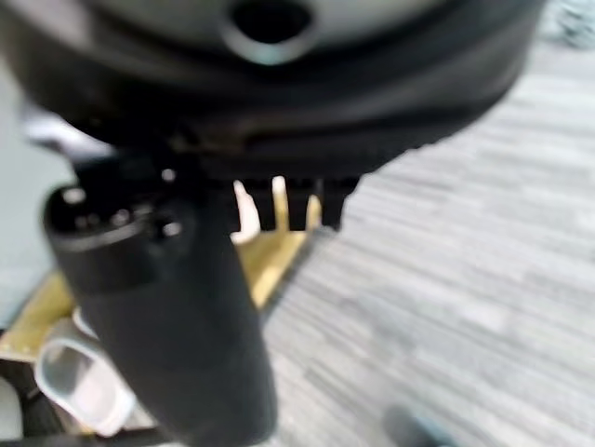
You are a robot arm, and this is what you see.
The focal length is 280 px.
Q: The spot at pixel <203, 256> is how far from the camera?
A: 0.064 metres
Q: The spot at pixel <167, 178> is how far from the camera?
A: 0.061 metres
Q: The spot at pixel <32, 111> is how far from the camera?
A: 0.047 metres
